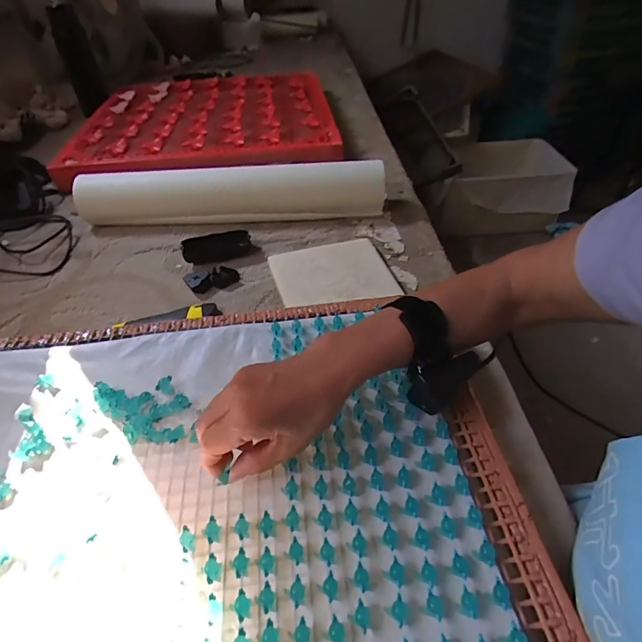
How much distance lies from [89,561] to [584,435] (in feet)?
2.30

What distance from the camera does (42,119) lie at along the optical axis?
1.09 m

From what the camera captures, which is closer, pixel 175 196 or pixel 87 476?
pixel 87 476

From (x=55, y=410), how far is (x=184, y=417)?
0.414 feet

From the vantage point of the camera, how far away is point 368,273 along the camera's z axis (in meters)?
0.62

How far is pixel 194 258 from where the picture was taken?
0.67 m

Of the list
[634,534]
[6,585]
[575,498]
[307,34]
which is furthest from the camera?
[307,34]

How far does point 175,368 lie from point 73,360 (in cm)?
11.1

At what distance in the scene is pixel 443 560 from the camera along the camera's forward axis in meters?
0.31

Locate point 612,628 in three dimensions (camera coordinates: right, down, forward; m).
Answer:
(0.172, 0.182, 0.247)

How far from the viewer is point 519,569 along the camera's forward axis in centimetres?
29.6

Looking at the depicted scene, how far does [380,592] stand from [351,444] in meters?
0.11

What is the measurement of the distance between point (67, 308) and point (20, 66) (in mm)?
1105

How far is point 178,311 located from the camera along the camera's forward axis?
580mm

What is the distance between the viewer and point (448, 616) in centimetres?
28.3

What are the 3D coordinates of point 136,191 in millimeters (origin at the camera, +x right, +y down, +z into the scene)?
(-311, -218, 703)

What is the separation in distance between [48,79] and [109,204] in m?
0.92

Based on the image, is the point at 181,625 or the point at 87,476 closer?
the point at 181,625

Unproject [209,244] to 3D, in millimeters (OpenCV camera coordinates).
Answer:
(-182, -125, 683)

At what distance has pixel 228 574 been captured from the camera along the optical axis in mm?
313

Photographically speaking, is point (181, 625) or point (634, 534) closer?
point (634, 534)

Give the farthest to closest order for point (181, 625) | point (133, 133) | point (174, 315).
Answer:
point (133, 133)
point (174, 315)
point (181, 625)

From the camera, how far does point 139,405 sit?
412 millimetres
